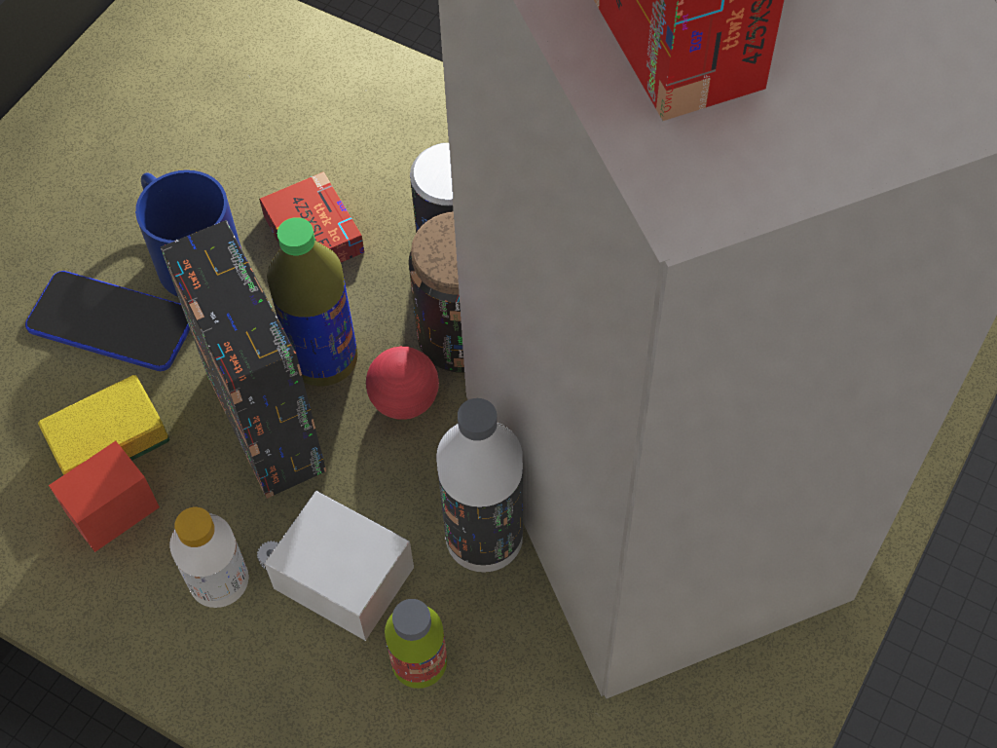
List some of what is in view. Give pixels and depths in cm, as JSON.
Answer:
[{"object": "block", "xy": [104, 496], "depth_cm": 126.4}]

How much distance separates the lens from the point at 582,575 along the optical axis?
1.128 meters

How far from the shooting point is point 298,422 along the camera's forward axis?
49.14 inches

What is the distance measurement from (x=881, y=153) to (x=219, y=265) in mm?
641

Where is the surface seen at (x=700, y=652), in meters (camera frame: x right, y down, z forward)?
(0.167, 0.230, 1.221)

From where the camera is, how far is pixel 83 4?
160.9 cm

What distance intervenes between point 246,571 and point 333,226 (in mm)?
361

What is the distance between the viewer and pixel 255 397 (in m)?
1.187

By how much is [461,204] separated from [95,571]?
486 mm

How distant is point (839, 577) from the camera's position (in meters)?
1.198

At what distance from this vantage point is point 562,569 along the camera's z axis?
1204 mm

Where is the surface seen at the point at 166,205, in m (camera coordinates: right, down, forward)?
(-0.321, -0.163, 1.429)

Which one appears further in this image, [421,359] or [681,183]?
[421,359]

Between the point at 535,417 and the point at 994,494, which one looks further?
the point at 994,494

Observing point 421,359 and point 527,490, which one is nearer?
point 527,490

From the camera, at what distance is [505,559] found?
4.196ft

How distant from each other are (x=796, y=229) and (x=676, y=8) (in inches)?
4.78

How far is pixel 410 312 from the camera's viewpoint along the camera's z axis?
1.428 metres
